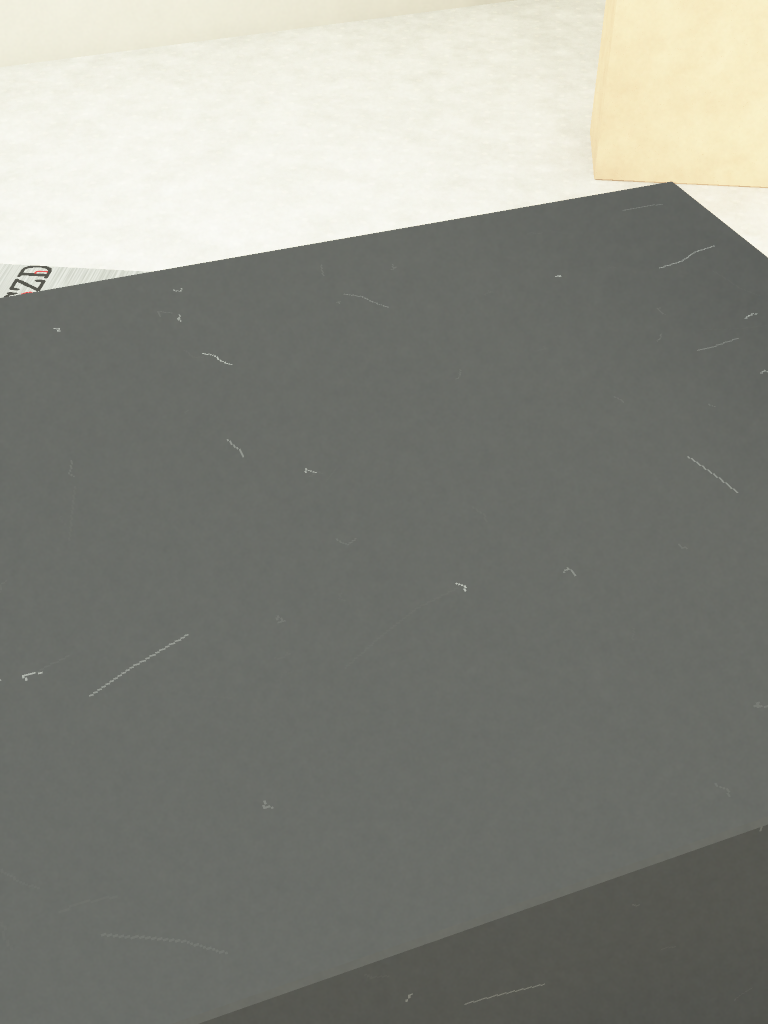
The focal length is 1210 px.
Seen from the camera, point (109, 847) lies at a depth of 17.6 centimetres.
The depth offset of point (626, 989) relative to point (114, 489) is -3.8 centimetres.
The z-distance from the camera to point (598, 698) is 19.8 centimetres.
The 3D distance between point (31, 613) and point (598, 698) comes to 9.8 centimetres.
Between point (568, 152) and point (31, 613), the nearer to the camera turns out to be point (31, 613).
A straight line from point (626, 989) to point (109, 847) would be 8.8 centimetres long.
